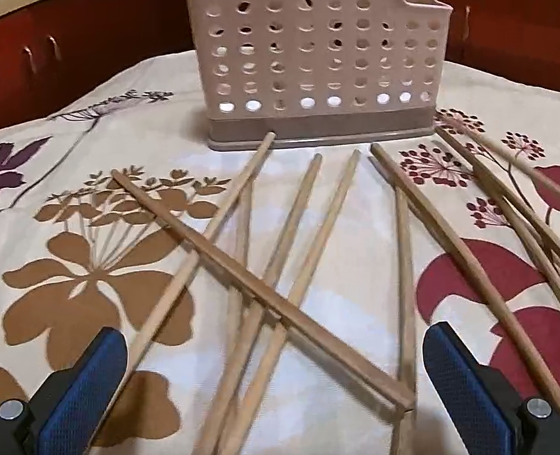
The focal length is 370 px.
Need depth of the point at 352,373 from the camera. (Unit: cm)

It's about 13.6 cm away.

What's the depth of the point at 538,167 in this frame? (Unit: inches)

About 9.4 in from the camera.

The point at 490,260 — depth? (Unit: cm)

Its depth is about 17.4 cm.

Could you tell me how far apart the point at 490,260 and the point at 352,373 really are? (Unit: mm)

That's roughly 101 mm.

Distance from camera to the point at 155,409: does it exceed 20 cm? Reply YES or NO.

NO

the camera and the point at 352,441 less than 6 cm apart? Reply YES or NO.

NO

